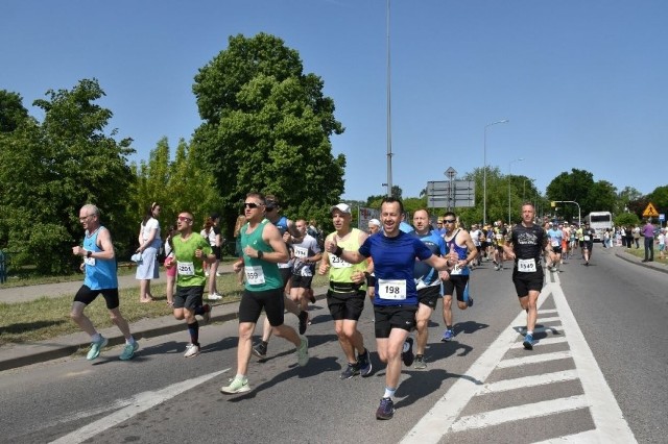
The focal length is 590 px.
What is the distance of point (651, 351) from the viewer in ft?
24.7

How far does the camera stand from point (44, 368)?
7137mm

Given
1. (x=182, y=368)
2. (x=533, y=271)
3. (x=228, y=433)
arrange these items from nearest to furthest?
1. (x=228, y=433)
2. (x=182, y=368)
3. (x=533, y=271)

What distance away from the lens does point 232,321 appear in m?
10.9

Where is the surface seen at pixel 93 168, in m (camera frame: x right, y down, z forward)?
(-9.21, -2.06, 22.77)

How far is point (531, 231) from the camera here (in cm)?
851

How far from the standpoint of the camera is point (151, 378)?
256 inches

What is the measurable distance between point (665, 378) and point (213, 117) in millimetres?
37308

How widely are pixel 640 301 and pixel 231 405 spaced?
11.1m

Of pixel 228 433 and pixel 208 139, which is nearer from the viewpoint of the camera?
pixel 228 433

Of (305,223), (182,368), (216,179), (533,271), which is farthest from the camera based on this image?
(216,179)

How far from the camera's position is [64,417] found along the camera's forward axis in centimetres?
513

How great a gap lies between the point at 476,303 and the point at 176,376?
26.1 ft

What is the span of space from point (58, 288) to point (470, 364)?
40.0 feet

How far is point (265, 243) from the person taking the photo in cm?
592

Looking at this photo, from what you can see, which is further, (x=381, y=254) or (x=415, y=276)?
(x=415, y=276)

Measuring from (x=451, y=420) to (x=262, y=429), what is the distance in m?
1.51

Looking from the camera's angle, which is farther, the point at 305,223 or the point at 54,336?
the point at 305,223

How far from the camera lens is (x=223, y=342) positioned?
874 cm

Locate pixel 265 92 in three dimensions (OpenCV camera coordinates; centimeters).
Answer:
(-435, -826, 3778)

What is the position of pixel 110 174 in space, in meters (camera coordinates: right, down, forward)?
(-8.71, -1.85, 23.12)

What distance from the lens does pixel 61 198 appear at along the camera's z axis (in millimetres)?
22141

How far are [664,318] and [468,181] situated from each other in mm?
23634
